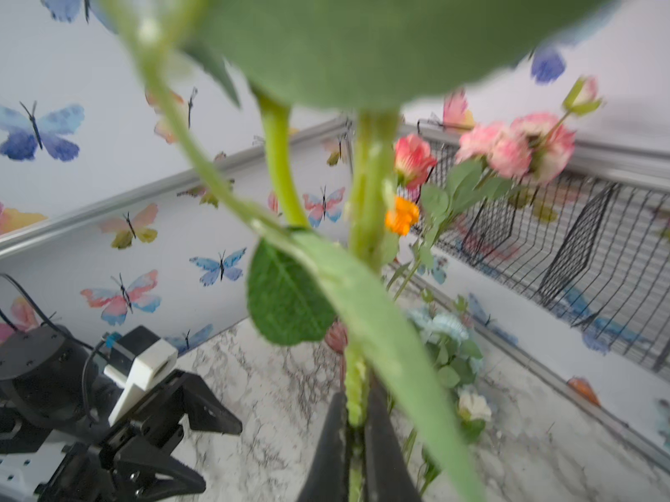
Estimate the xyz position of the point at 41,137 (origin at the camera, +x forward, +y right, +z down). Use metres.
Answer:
(0.525, -0.521, -0.188)

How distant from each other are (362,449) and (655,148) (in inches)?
17.94

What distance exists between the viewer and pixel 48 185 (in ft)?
1.817

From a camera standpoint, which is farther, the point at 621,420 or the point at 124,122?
the point at 124,122

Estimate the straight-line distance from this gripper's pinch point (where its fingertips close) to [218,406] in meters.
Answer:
0.281

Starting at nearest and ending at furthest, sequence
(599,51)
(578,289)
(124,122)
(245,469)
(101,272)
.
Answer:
(599,51)
(578,289)
(245,469)
(124,122)
(101,272)

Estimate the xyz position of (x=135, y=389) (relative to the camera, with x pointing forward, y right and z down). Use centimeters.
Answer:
(27.4, -18.6, 12.1)

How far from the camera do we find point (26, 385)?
26.0 cm

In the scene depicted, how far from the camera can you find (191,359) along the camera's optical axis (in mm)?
748

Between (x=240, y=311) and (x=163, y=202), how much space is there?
0.363m

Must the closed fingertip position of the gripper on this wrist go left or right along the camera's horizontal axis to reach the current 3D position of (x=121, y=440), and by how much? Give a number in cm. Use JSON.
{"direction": "left", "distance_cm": 20.8}

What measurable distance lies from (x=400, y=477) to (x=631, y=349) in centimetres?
57.6

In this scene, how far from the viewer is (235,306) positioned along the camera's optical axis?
862 mm

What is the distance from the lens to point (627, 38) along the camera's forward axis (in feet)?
0.975

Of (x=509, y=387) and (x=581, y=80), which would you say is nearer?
(x=581, y=80)

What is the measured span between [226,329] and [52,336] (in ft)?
1.730

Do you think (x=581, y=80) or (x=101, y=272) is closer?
(x=581, y=80)

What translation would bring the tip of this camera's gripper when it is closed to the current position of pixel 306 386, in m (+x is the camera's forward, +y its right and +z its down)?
(0.533, -0.066, 0.229)

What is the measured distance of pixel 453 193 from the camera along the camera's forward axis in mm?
328

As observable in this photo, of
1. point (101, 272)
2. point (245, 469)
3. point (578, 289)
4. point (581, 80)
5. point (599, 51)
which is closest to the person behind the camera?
point (581, 80)

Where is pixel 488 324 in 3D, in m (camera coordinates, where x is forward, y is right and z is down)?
(0.657, 0.369, 0.165)

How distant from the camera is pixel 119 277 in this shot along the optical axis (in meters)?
0.677

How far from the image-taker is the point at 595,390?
48.3 centimetres

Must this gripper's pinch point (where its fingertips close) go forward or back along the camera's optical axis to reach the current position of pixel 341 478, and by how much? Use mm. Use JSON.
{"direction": "back", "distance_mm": 33}

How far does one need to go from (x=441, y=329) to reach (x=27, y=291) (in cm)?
82.3

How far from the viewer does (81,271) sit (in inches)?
25.00

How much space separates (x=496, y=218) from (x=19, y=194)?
0.888 meters
